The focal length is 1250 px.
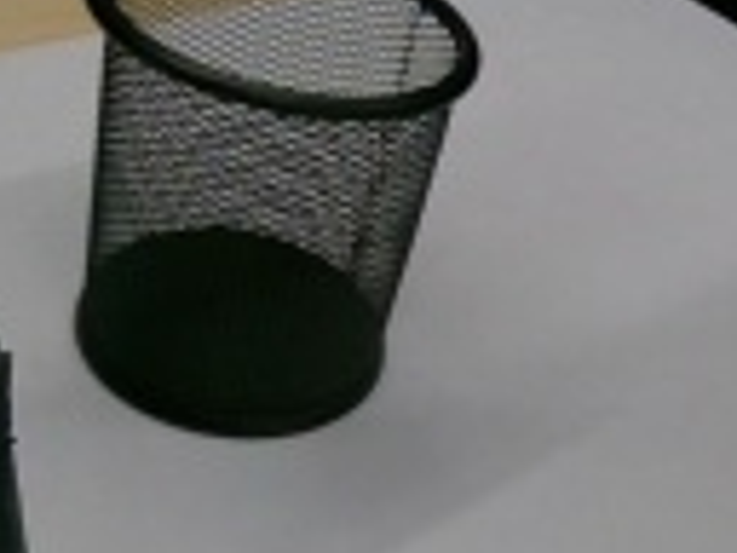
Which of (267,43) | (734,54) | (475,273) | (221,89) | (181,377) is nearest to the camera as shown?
(221,89)

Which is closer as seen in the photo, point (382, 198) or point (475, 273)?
point (382, 198)

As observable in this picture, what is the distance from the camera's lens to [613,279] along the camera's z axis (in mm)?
416

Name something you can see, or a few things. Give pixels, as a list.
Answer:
- mesh cup (273, 181)

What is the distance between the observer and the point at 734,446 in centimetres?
35.6

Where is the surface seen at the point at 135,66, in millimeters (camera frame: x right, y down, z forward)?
(-47, -43, 273)

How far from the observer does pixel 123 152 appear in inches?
11.46

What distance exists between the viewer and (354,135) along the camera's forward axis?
0.902 feet

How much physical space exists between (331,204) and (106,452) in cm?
8.3

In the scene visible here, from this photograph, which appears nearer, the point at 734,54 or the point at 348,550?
the point at 348,550

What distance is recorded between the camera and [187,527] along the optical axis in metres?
0.29

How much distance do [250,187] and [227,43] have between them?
7.3 centimetres

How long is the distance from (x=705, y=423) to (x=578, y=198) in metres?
0.12

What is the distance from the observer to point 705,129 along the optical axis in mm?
522

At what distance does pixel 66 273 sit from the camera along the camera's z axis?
363 mm

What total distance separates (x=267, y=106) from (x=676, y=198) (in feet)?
0.81

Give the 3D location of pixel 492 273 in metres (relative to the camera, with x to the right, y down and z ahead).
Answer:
(0.041, -0.001, 0.403)

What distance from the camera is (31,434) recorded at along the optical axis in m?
0.31
